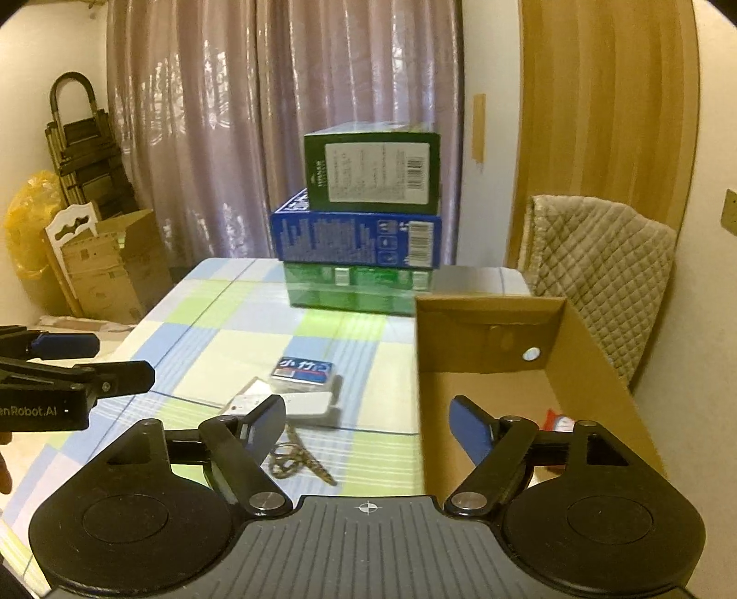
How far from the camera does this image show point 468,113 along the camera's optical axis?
111.0 cm

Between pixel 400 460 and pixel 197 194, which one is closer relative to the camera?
pixel 400 460

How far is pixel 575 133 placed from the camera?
539 millimetres

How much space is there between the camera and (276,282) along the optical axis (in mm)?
723

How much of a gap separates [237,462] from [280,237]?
53.1 cm

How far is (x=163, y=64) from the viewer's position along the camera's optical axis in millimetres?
1137

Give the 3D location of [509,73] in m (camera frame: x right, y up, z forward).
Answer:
(0.309, 0.539, 0.567)

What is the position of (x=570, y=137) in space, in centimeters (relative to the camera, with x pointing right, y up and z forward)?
(41.6, 37.4, 54.7)

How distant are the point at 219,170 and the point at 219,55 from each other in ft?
1.947

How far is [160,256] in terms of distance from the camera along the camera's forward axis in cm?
124.5

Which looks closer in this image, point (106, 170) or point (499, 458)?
point (499, 458)

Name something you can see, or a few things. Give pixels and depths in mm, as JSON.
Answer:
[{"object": "cardboard box", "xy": [488, 337], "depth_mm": 441}]

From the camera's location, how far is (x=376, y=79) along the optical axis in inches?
46.68

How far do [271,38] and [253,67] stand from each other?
160 mm

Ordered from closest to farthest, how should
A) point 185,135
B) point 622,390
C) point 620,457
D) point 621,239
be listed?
1. point 620,457
2. point 622,390
3. point 621,239
4. point 185,135

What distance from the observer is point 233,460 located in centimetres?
7.0

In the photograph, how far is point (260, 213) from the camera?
1606mm

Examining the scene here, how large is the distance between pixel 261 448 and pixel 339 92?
1.516 metres
